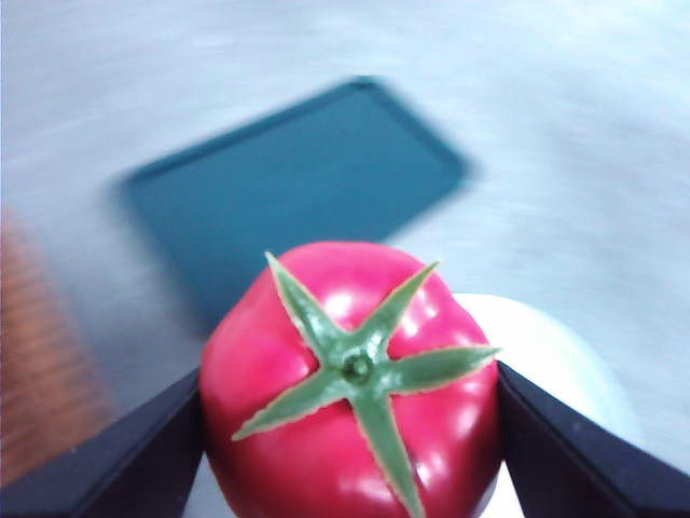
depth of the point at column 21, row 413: 27.2 centimetres
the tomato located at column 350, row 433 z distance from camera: 10.2 centimetres
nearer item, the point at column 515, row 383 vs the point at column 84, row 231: The point at column 515, row 383
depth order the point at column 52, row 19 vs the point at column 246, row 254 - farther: The point at column 52, row 19
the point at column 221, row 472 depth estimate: 10.9 centimetres
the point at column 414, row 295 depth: 11.1 centimetres
